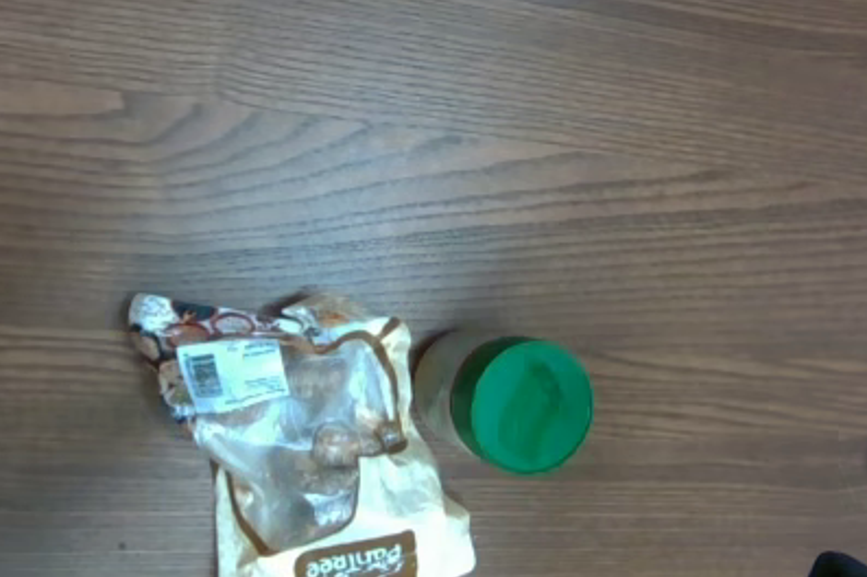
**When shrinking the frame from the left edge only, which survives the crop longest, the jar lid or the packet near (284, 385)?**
The jar lid.

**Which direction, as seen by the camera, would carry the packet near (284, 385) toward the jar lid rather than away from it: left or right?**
Right.

